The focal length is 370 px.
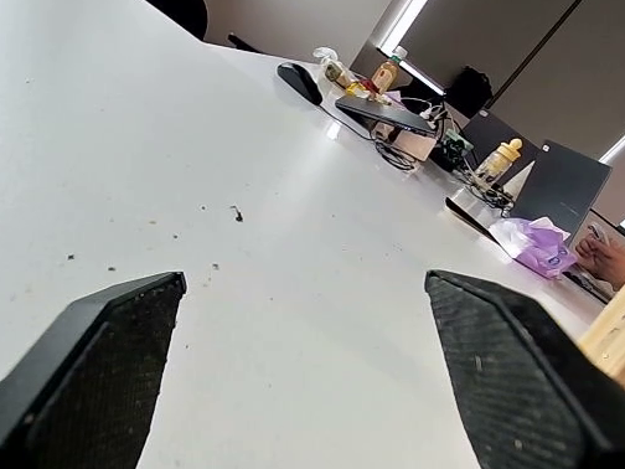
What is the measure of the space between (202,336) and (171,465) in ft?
0.164

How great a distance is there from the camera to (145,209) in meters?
0.186

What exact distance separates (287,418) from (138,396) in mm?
78

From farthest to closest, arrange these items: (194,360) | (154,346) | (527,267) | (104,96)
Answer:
(527,267)
(104,96)
(194,360)
(154,346)

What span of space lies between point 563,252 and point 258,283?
67.2cm

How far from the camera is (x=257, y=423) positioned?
0.419 ft

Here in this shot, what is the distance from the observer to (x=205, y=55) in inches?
19.57

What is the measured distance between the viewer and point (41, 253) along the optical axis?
13.1cm

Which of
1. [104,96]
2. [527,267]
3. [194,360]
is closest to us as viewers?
[194,360]

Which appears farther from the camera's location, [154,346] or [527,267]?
[527,267]

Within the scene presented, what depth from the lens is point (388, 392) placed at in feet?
0.601

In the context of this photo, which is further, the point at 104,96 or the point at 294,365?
the point at 104,96

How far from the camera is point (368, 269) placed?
11.10 inches

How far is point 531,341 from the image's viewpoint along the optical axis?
2.42 inches

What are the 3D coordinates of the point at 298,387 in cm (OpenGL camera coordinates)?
(-0.6, -6.4, -15.2)

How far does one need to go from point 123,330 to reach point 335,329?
0.471 ft

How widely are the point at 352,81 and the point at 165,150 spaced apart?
1103 mm

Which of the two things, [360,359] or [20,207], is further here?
[360,359]

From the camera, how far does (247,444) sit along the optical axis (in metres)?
0.119

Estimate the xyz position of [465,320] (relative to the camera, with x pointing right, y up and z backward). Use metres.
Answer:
(0.033, -0.019, -0.082)

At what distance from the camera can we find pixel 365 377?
18.2 cm

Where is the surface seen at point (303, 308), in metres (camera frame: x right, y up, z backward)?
(-0.005, -0.039, -0.197)

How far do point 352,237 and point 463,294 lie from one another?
0.763 ft
